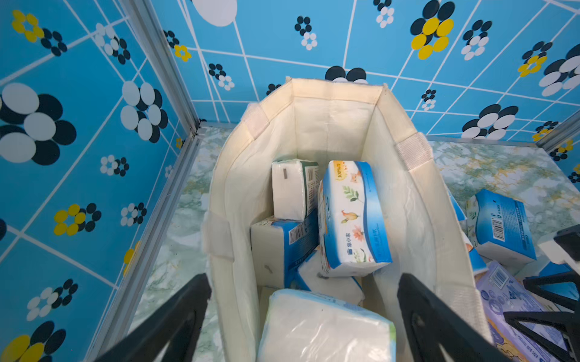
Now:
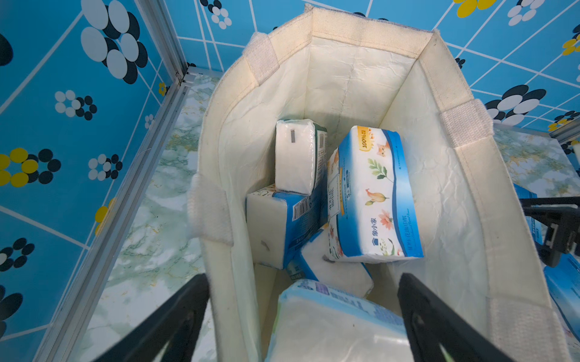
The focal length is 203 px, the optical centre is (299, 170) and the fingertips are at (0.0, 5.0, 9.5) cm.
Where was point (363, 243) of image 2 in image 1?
[340, 254]
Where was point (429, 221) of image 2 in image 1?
[398, 232]
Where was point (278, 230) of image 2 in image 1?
[277, 254]
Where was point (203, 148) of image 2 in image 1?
[212, 192]
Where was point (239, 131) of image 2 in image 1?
[241, 175]
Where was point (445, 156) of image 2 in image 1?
[403, 178]
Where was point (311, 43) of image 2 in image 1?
[293, 101]
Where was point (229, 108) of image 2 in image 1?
[233, 160]
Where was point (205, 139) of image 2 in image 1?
[214, 184]
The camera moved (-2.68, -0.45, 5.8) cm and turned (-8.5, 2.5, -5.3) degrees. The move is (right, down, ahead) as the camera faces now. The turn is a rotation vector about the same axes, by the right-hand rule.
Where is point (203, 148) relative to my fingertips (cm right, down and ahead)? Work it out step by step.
In image 1: (212, 192)
Lens distortion: small
Without the rotation = (212, 192) rotated by (8.5, -2.5, 5.3) degrees = (201, 153)
Shift in y = 153 - 148 = 5 px, too small to triangulate
Depth by eye ≈ 12.6 cm
Right of the camera = (x - centre x) · depth / focal length = (203 - 299) · 12.6 / 203 = -6.0 cm
Down from the camera = (y - centre y) · depth / focal length = (148 - 170) · 12.6 / 203 = -1.4 cm
Offset = (right, down, depth) - fingertips = (-6.0, -1.4, 12.6) - (0.0, 5.0, 9.5) = (-6.0, -6.4, 3.1) cm
Is that point where the fingertips would close? no
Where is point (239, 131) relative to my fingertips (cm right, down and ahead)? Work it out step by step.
In image 1: (241, 175)
Lens distortion: small
Without the rotation = (241, 175) rotated by (8.5, -2.5, 5.3) degrees = (232, 139)
Shift in y = 139 - 131 = 8 px, too small to triangulate
Depth by eye ≈ 20.2 cm
Right of the camera ≈ -6.0 cm
Down from the camera ≈ -3.7 cm
Offset = (right, down, depth) - fingertips = (-6.0, -3.7, 20.2) - (0.0, 5.0, 9.5) = (-6.0, -8.7, 10.7) cm
Is that point where the fingertips would close? no
